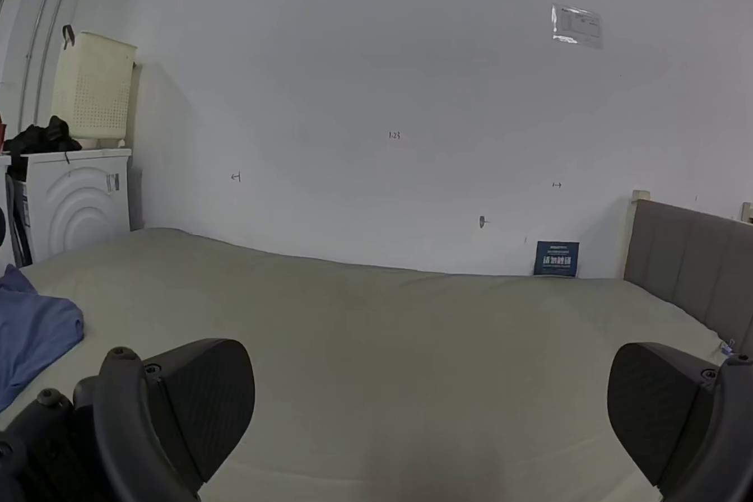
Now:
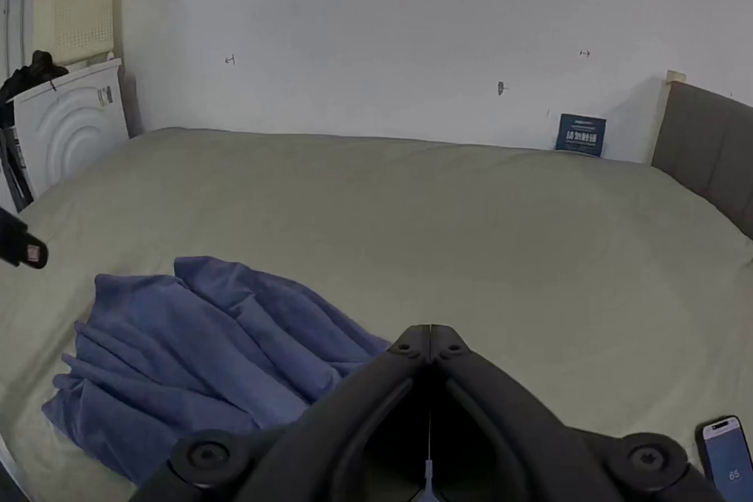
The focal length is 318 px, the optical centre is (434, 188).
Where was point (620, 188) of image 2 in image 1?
[592, 306]
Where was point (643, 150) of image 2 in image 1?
[615, 266]
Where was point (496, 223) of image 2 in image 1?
[479, 347]
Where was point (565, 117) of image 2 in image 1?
[540, 244]
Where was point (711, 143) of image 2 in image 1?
[674, 253]
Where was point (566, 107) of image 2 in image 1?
[541, 234]
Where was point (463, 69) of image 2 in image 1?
[448, 205]
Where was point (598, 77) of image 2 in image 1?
[569, 205]
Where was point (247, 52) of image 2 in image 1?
[252, 173]
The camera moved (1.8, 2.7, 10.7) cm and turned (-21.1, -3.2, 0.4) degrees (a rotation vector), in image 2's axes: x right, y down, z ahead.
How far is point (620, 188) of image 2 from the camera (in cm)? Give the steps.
Same point in image 1: (592, 306)
Lens distortion: too large to triangulate
Depth ≈ 74.3 cm
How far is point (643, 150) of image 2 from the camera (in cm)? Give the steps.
Same point in image 1: (615, 266)
Lens distortion: too large to triangulate
Depth ≈ 104.3 cm
